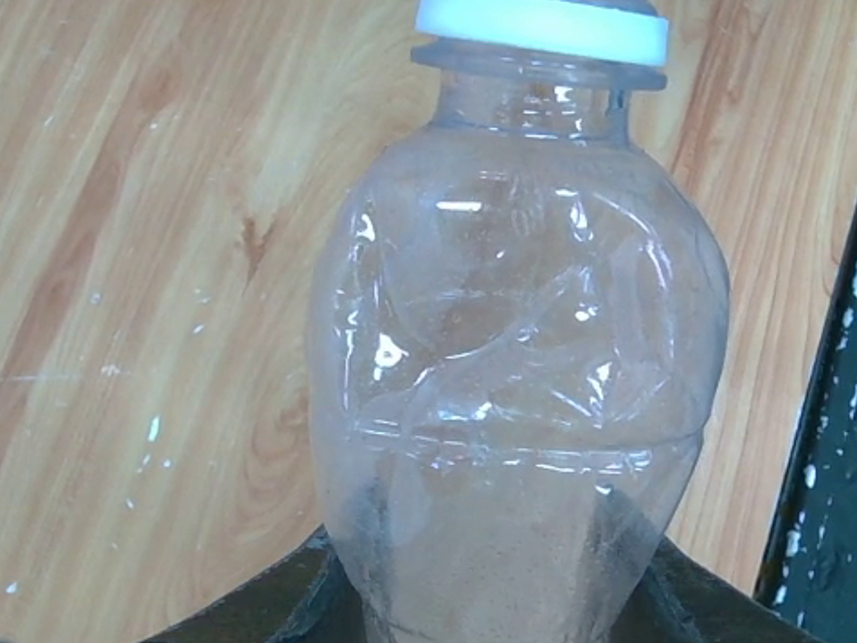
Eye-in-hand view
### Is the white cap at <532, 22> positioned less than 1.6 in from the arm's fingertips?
no

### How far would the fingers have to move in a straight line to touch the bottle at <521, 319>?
That's about 0.065 m.

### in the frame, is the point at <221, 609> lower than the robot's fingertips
Yes.

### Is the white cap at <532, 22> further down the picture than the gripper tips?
No.

